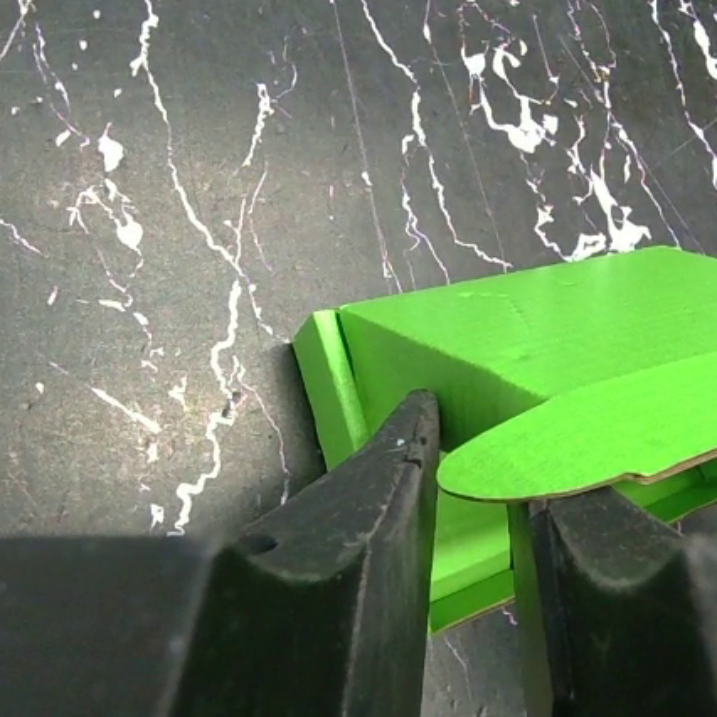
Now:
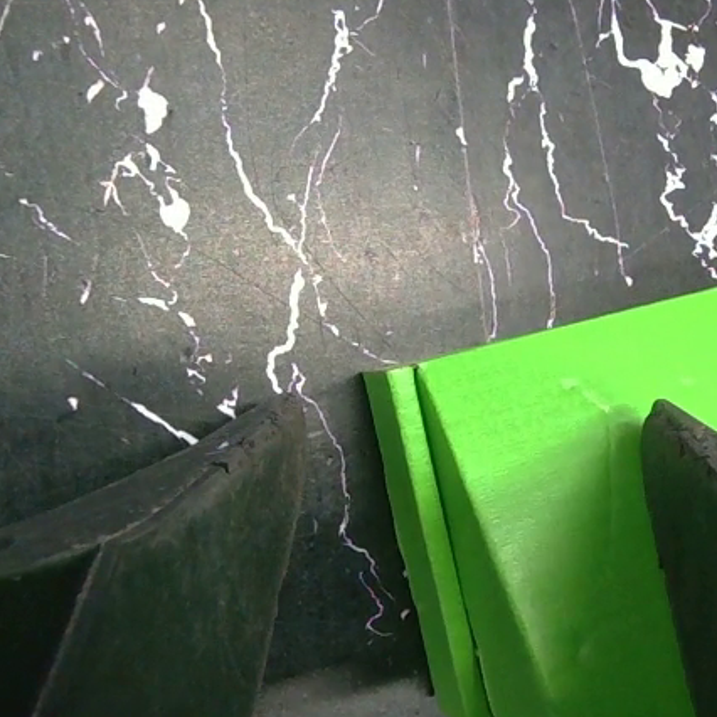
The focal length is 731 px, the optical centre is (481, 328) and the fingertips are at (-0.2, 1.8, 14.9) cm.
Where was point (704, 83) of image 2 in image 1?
[560, 142]
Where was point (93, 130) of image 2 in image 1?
[61, 167]
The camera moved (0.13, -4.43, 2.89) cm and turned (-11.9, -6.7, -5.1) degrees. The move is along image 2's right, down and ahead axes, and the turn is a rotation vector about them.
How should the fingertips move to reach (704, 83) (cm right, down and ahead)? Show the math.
Same point in image 1: (560, 142)
Lens distortion: small
Without the rotation = (560, 142) rotated by (11.9, 6.7, 5.1) degrees = (683, -25)
Parallax in y = -25 - 83 = -108 px
Pixels from centre = -25 - 328 = -353 px
Depth = (focal length * move down - pixels from centre * move ahead) / parallax = (731 * (-4.43) - (-353) * 2.89) / (-108) = (-3238.33 - (-1020.17)) / (-108) = -2218.16 / (-108) = 20.5 cm
Right of the camera = (x - centre x) * depth / focal length = (704 - 481) * 20.5 / 731 = 6.3 cm
Down from the camera = (y - centre y) * depth / focal length = (83 - 328) * 20.5 / 731 = -6.9 cm
From the fingertips = (right, down, depth) - fingertips = (6.3, -6.9, 20.5) - (-0.2, 1.8, 14.9) = (6.5, -8.7, 5.6) cm
Between the fingers? no
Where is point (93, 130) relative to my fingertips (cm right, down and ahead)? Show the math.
Same point in image 1: (61, 167)
Lens distortion: small
Without the rotation = (61, 167) rotated by (11.9, 6.7, 5.1) degrees = (165, -22)
Parallax in y = -22 - 130 = -152 px
Pixels from centre = -22 - 328 = -350 px
Depth = (focal length * move down - pixels from centre * move ahead) / parallax = (731 * (-4.43) - (-350) * 2.89) / (-152) = (-3238.33 - (-1011.5)) / (-152) = -2226.83 / (-152) = 14.7 cm
Right of the camera = (x - centre x) * depth / focal length = (93 - 481) * 14.7 / 731 = -7.8 cm
Down from the camera = (y - centre y) * depth / focal length = (130 - 328) * 14.7 / 731 = -4.0 cm
From the fingertips = (right, down, depth) - fingertips = (-7.8, -4.0, 14.7) - (-0.2, 1.8, 14.9) = (-7.6, -5.8, -0.2) cm
Between the fingers? no
